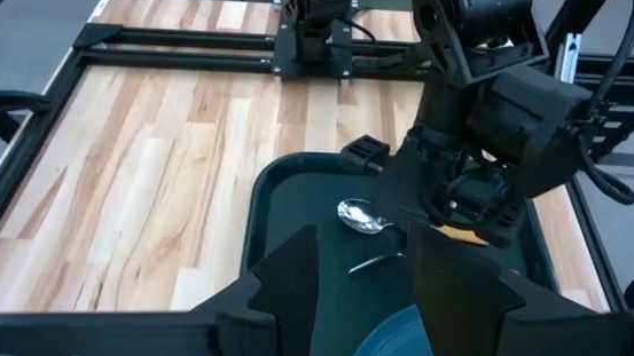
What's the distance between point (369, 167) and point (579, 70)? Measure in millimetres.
480
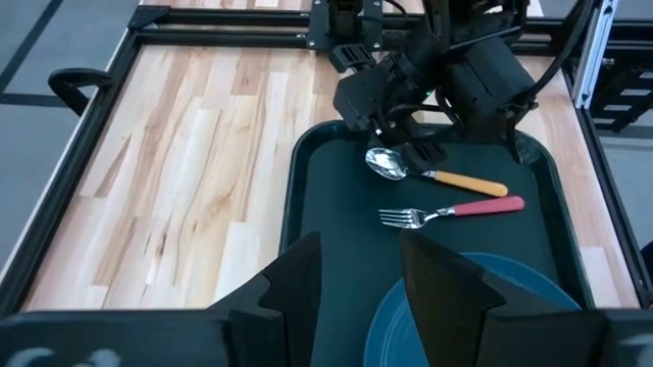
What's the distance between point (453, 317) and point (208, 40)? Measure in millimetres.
636
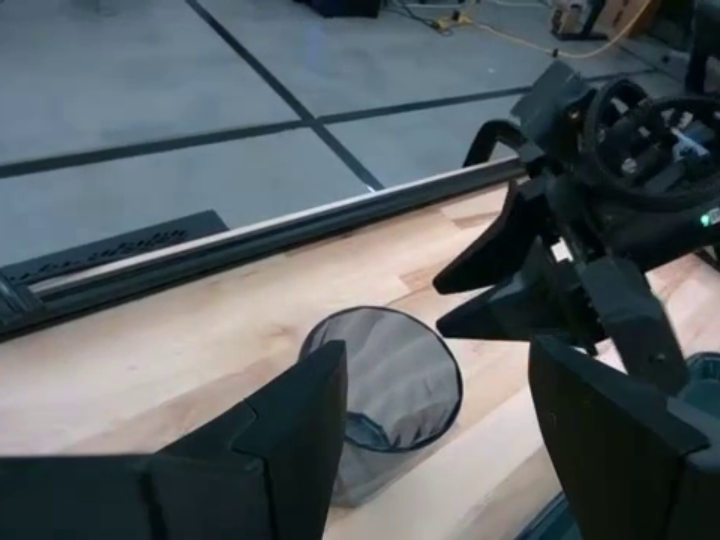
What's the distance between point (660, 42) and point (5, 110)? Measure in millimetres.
5162
